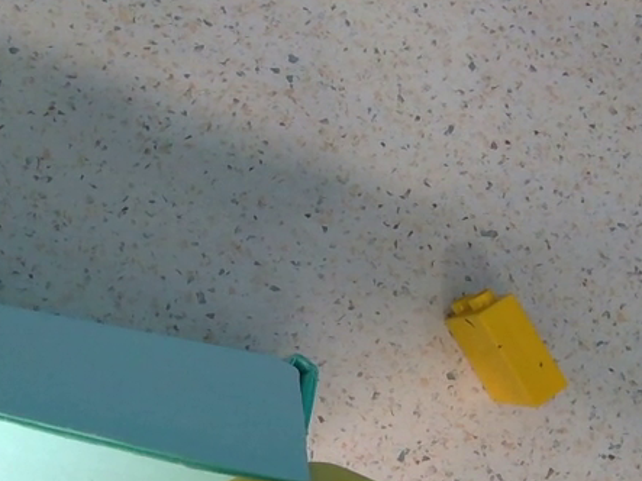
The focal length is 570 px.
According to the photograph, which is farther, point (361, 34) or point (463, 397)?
point (361, 34)

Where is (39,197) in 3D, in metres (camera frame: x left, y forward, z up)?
(0.106, 0.211, 0.016)

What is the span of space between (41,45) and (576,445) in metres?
0.267

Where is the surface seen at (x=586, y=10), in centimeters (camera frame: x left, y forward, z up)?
(-12.1, 27.1, 10.4)

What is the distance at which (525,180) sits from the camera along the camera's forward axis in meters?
0.248

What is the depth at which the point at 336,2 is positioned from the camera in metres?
0.249

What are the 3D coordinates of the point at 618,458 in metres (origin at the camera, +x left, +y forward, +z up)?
(-0.121, 0.230, -0.089)

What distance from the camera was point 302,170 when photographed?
23.1 centimetres

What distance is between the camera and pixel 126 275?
21.0cm

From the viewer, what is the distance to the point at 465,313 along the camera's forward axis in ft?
0.697

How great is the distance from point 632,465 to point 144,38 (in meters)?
0.264

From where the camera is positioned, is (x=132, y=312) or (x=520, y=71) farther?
(x=520, y=71)

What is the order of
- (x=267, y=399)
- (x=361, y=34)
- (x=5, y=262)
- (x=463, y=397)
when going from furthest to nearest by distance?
(x=361, y=34) > (x=463, y=397) > (x=5, y=262) > (x=267, y=399)

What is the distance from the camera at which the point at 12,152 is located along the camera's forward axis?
21.2 cm

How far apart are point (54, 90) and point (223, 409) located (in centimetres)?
17.7

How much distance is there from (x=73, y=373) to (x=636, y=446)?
230 mm

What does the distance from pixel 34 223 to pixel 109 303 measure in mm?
41

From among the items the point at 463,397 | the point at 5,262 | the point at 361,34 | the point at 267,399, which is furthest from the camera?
the point at 361,34

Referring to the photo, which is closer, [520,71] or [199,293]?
[199,293]

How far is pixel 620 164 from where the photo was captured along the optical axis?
10.14 inches

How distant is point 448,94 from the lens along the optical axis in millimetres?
250

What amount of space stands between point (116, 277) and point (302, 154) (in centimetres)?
8.7

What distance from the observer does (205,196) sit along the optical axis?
0.222 m
